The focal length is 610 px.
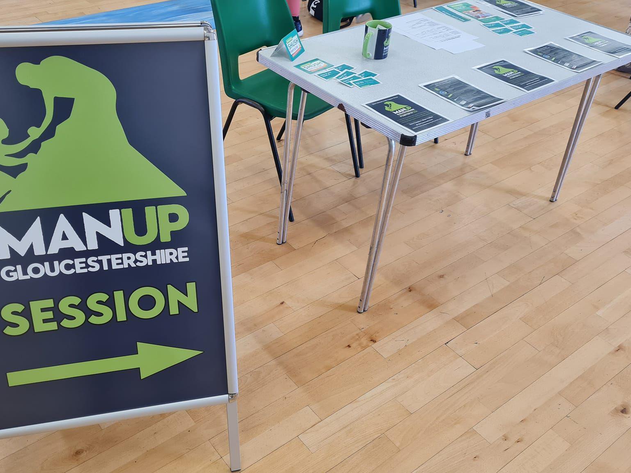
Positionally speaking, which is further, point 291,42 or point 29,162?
point 291,42

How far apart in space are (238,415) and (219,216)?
0.78 m

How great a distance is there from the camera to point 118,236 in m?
1.30

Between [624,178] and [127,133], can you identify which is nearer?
[127,133]

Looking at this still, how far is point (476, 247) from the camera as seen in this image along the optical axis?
2696 mm

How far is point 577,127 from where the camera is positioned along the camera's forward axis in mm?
2730

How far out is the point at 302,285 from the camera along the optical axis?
242cm

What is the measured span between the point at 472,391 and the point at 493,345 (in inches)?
9.7

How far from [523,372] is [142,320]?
4.47 feet

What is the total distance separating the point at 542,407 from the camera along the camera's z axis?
2039 mm

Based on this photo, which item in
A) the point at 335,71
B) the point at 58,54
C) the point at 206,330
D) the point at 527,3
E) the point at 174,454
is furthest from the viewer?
the point at 527,3

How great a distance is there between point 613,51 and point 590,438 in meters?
1.50

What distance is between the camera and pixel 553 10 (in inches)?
115

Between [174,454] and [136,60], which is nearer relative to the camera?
[136,60]

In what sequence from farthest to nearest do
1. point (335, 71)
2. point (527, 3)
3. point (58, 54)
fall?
1. point (527, 3)
2. point (335, 71)
3. point (58, 54)

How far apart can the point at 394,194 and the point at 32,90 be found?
3.88 ft

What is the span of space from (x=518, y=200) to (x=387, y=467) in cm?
164

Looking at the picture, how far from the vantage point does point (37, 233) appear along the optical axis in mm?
1244

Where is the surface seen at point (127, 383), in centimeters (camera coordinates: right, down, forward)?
(-47, 37, 150)

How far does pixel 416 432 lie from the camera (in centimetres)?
192

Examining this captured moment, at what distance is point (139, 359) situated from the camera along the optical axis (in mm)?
1472

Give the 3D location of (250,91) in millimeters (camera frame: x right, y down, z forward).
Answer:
(-284, -630, 2662)

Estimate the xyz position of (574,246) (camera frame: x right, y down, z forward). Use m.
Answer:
(1.12, 0.04, 2.74)
